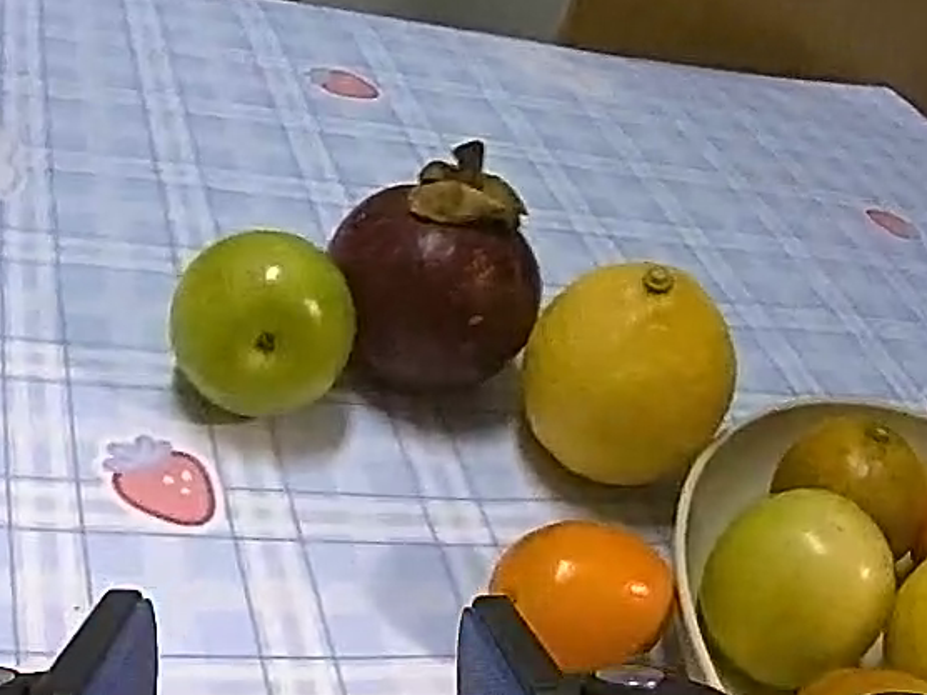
Input: To get the bowl @ <736, 467> over to the green apple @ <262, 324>, would it have to go right or left in the image?
Output: left
Input: With fingers that open to 31 mm, is the green apple too wide for the gripper to close around it?
Output: yes
Input: To head to the bowl @ <736, 467>, should the green apple move down or up in the image?
Output: down
